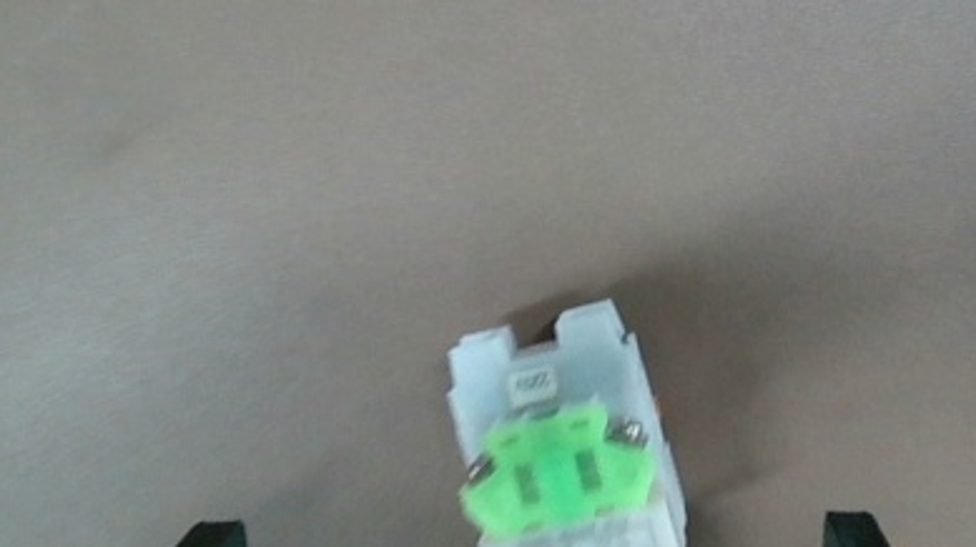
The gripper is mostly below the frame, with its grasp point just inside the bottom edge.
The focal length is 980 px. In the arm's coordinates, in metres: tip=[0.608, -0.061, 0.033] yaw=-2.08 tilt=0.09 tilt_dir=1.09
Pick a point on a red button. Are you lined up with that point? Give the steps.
Red button: at (575, 525)
Where the gripper would land: (555, 502)
Offset right in the picture ≈ 0.003 m
Offset up in the picture ≈ -0.004 m
Picture right, in the arm's axes = (cos(yaw), sin(yaw)) = (cos(-2.08), sin(-2.08)) = (-0.487, -0.873)
Picture up, in the arm's axes = (-sin(yaw), cos(yaw)) = (0.873, -0.487)
Move = offset right · picture right + offset up · picture up = 0.003 · (-0.487, -0.873) + (-0.004) · (0.873, -0.487) = (-0.005, -0.001) m
New position = tip + move = (0.608, -0.061) + (-0.005, -0.001) = (0.603, -0.062) m
Distance to move = √((-0.005)² + (-0.001)²) = 0.005 m
Lined up (within 0.02 m)? 0.005 < 0.02, so yes
